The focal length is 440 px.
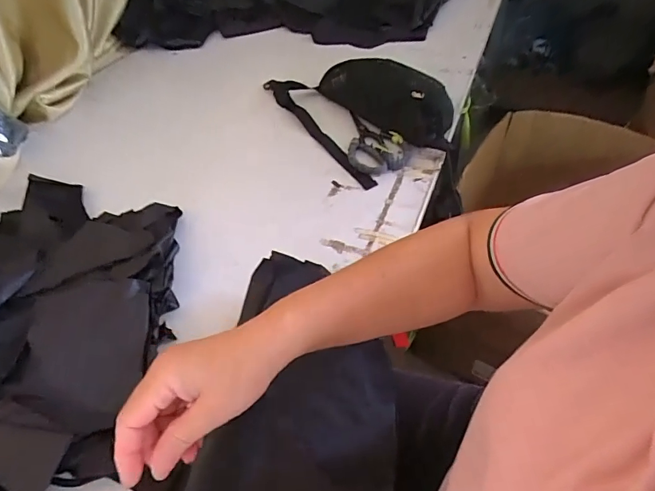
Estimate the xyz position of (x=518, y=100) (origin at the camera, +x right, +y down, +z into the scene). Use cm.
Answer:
(73.6, -56.0, 169.1)

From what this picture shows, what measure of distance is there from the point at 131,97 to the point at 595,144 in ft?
4.087

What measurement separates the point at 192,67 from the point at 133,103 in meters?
0.194

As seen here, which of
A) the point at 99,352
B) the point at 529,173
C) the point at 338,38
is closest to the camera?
the point at 99,352

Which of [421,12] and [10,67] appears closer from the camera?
[10,67]

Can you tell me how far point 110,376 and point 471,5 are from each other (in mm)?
1125

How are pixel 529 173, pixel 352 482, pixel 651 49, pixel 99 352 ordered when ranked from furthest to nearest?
pixel 651 49
pixel 529 173
pixel 99 352
pixel 352 482

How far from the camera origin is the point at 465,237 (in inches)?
15.02

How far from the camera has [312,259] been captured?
2.089 ft

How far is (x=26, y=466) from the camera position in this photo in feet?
1.452

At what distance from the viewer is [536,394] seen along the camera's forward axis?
0.266m

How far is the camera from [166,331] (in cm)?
56.2

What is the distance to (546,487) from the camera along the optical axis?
0.241 meters

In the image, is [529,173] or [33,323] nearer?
[33,323]

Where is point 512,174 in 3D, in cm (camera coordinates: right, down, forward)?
(51.0, -19.5, 120.7)

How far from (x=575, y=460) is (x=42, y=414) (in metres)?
0.506

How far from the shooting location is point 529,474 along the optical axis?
0.255 metres

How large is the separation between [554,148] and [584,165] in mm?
97

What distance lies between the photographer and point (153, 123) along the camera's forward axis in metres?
1.216

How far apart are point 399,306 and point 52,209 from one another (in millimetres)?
611

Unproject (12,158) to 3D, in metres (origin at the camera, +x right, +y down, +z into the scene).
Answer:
(-0.573, -0.158, 0.798)

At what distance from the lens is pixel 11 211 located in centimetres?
72.4
